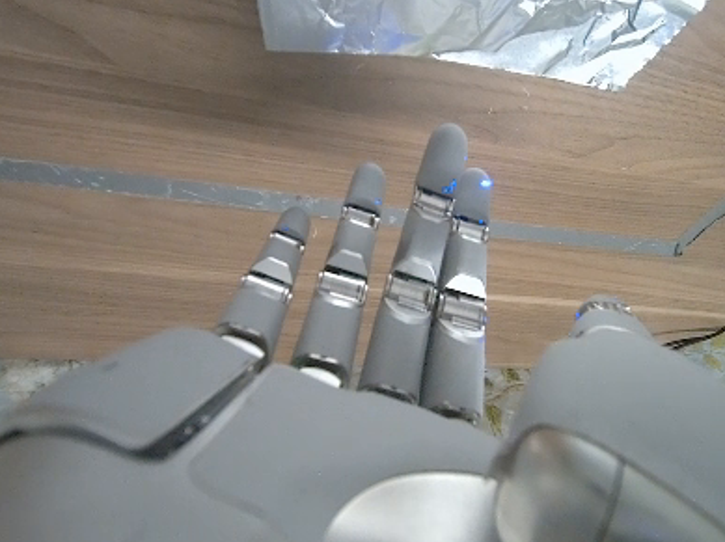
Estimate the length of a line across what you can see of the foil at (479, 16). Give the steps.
Physical size: about 21.7 cm
Endpoints: (261, 16), (692, 16)
Size in pixels = 692 - 261 = 431 px
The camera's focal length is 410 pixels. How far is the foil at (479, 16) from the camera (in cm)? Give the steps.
Distance from the camera = focal length * physical size / size in pixels = 410 * 21.7 / 431 = 20.6 cm
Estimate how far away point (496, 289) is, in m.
0.418
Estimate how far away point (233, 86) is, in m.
0.224
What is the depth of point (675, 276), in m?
0.433
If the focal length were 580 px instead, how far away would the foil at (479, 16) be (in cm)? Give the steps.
Distance from the camera = focal length * physical size / size in pixels = 580 * 21.7 / 431 = 29.2 cm
